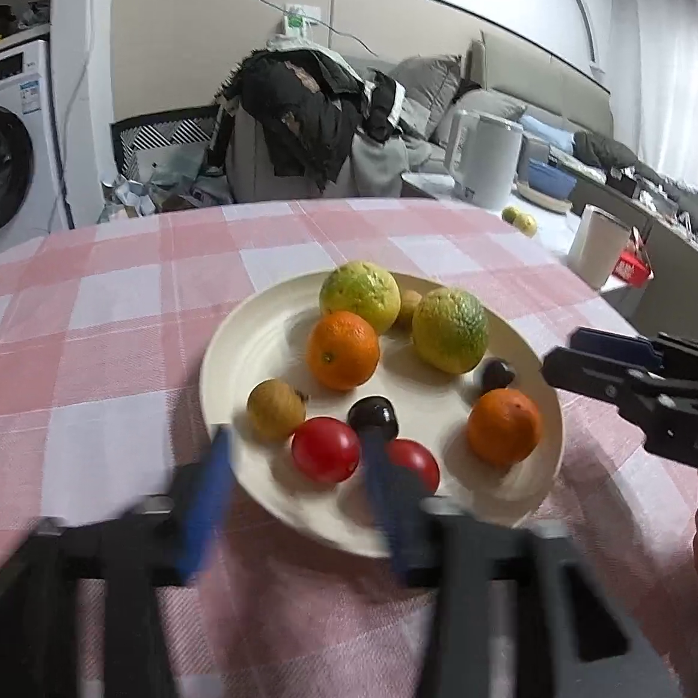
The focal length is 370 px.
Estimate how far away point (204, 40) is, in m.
1.225
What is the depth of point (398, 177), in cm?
112.0
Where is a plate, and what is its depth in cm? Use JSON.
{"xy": [258, 343], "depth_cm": 21.7}
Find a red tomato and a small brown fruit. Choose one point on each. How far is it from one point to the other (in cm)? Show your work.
Red tomato: at (325, 446), depth ≈ 14.0 cm
Small brown fruit: at (275, 408), depth ≈ 15.7 cm
Gap across the image ≈ 2.4 cm
Depth gap = 15.7 - 14.0 = 1.7 cm
Distance = √(gap across the image² + depth gap²) = √(2.4² + 1.7²) = 2.9 cm
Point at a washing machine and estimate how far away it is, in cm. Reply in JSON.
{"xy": [11, 145], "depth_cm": 80.8}
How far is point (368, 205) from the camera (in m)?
0.427
